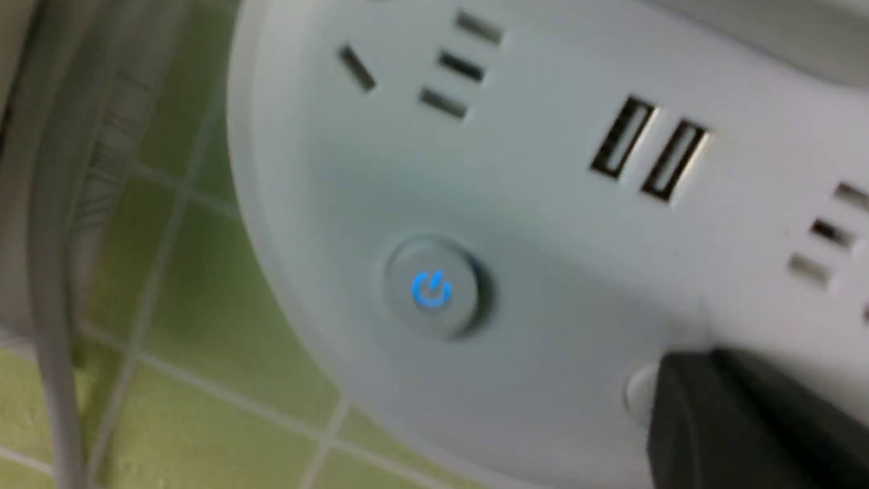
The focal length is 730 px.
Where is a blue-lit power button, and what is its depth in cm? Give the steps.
Location: (430, 272)
Endpoints: (431, 237), (431, 336)
Span in the image = 336 − 237 = 99 px
Real span ≈ 1.7 cm
Distance = focal length × real span / span in the image = 730 × 1.7 / 99 = 12.5 cm
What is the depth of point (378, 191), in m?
0.116
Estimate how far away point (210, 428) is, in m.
0.167
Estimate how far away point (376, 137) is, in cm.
11.4
